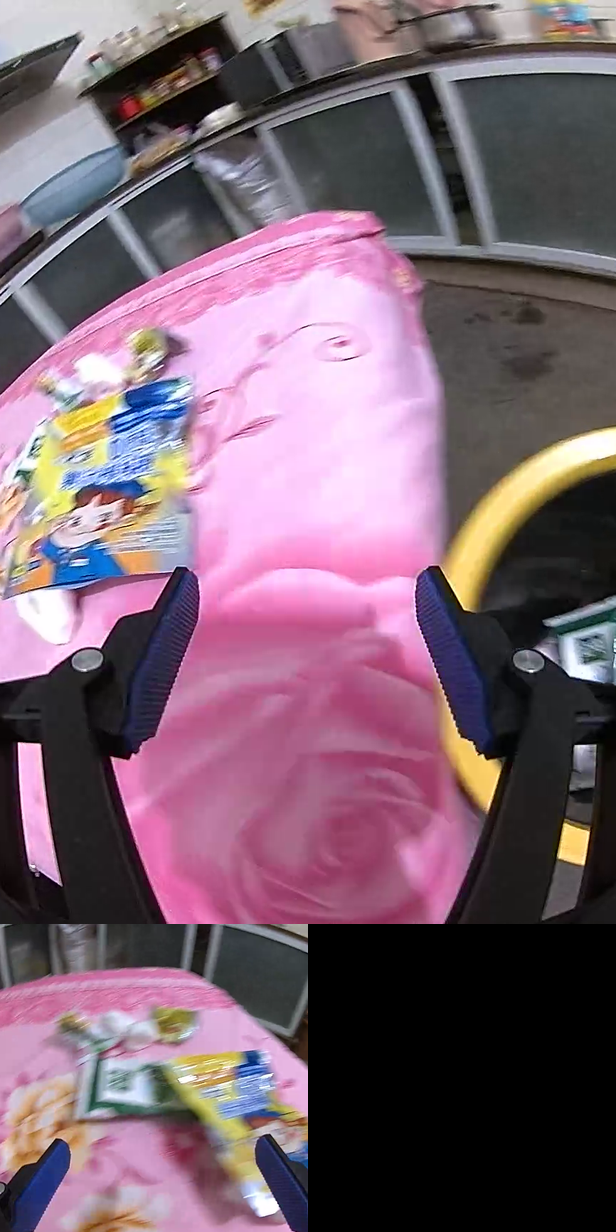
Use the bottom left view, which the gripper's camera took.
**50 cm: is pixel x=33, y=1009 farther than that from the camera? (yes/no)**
no

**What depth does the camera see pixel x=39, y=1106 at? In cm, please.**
In camera coordinates, pixel x=39, y=1106 has a depth of 24.6 cm.

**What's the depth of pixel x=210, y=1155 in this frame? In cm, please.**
The camera is separated from pixel x=210, y=1155 by 22.3 cm.

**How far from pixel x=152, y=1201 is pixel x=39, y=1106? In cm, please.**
The real-world distance between pixel x=39, y=1106 and pixel x=152, y=1201 is approximately 16.4 cm.

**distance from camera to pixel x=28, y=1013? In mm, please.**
The range from the camera to pixel x=28, y=1013 is 390 mm.

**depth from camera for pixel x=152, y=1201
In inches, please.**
In this image, the depth of pixel x=152, y=1201 is roughly 7.2 in.

